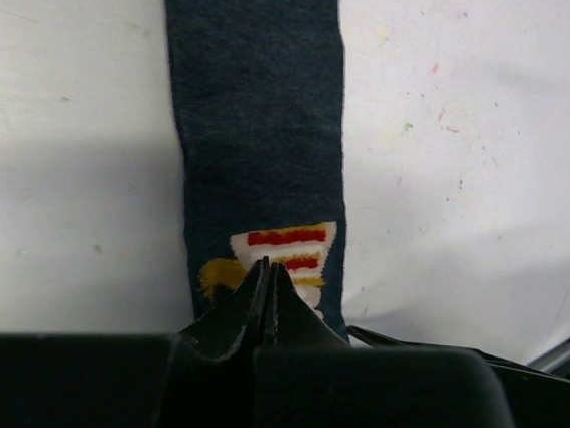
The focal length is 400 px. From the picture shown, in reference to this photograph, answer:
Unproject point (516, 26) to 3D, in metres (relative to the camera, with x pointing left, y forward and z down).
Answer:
(-0.158, 0.268, -0.128)

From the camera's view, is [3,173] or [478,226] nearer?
[3,173]

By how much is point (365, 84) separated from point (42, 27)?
13.9cm

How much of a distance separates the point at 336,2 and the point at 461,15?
0.335 ft

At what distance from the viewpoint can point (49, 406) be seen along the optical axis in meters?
0.030

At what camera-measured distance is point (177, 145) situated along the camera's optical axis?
15.1 centimetres

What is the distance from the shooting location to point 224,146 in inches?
6.00

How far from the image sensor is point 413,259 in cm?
24.5

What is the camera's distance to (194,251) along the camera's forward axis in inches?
6.16

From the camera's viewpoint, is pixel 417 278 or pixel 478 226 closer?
pixel 417 278

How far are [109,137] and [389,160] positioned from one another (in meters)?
0.144

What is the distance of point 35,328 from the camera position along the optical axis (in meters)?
0.133

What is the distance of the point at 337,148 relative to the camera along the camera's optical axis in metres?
0.184

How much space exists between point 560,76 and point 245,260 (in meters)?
0.311

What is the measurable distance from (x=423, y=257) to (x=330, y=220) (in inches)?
3.80

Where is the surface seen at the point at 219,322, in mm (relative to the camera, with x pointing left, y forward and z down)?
(14, 86, 24)

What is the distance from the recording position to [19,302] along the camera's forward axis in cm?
12.9

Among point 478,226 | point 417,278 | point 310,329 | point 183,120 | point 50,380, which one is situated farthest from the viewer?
point 478,226

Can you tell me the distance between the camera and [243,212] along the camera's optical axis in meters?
0.162

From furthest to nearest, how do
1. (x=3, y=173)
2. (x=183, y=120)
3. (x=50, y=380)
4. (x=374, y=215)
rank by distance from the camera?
1. (x=374, y=215)
2. (x=183, y=120)
3. (x=3, y=173)
4. (x=50, y=380)

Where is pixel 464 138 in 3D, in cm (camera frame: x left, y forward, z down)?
(-11.7, 25.5, -4.9)

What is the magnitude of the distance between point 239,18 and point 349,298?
149mm

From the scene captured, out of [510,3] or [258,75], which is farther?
[510,3]
